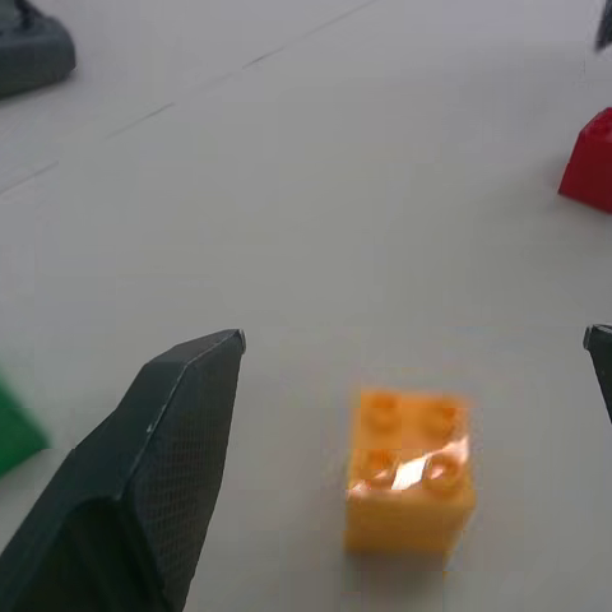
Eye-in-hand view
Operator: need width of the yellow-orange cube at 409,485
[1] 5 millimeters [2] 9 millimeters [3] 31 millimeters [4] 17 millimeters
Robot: 3
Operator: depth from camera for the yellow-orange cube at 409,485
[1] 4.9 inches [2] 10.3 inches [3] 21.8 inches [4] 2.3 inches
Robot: 1
